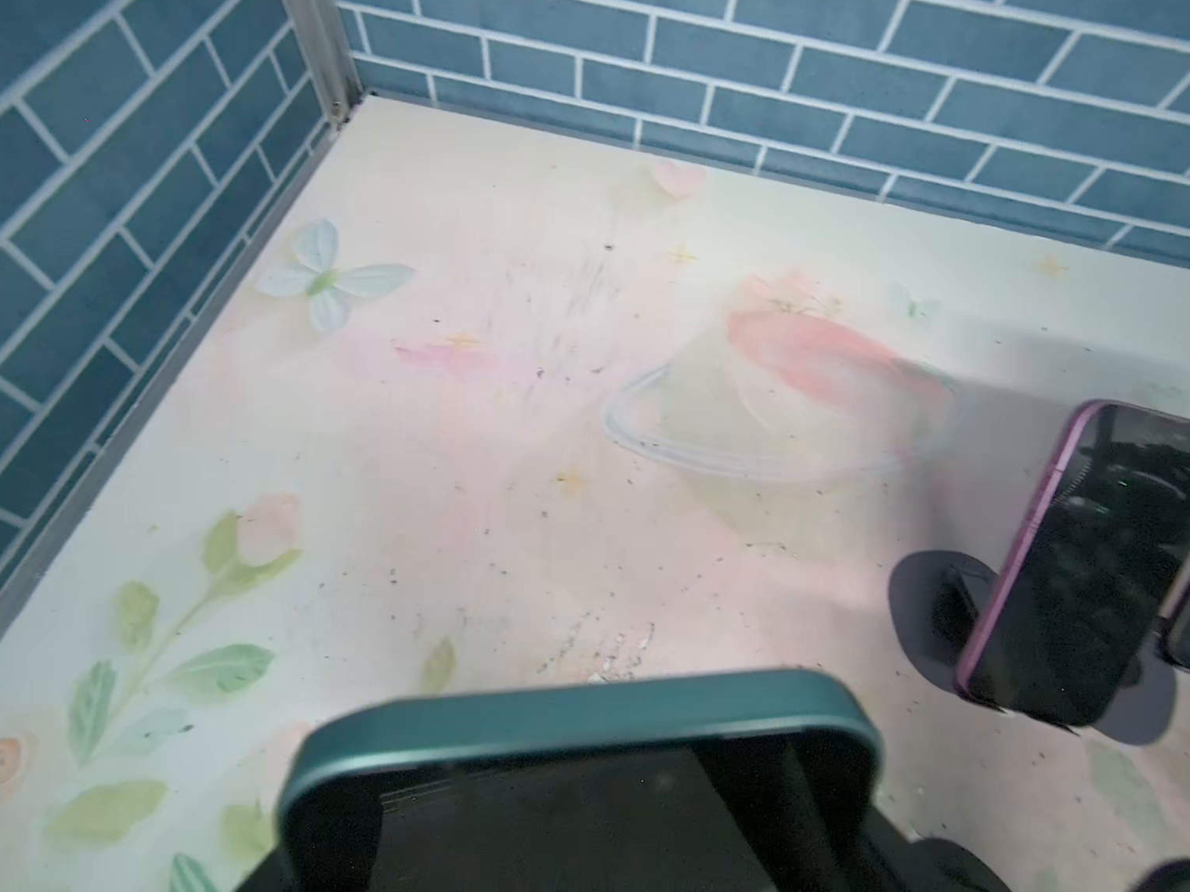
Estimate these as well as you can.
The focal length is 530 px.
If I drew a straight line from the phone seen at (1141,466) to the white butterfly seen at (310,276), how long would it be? About 52.8 cm
